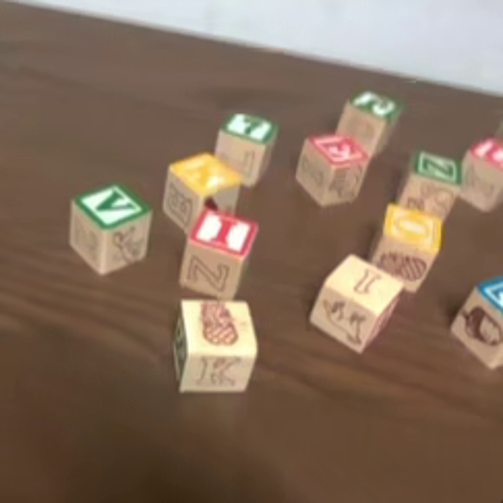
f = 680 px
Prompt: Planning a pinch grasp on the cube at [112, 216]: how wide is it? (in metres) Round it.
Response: For the cube at [112, 216], the width is 0.04 m.

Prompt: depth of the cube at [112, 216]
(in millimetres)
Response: In camera coordinates, the cube at [112, 216] has a depth of 334 mm.

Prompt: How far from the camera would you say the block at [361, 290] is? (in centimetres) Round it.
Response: The depth of the block at [361, 290] is 32 cm.

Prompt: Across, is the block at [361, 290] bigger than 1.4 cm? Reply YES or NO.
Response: YES

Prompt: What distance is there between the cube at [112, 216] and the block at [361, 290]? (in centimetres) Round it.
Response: The cube at [112, 216] and the block at [361, 290] sit about 12 cm from each other.

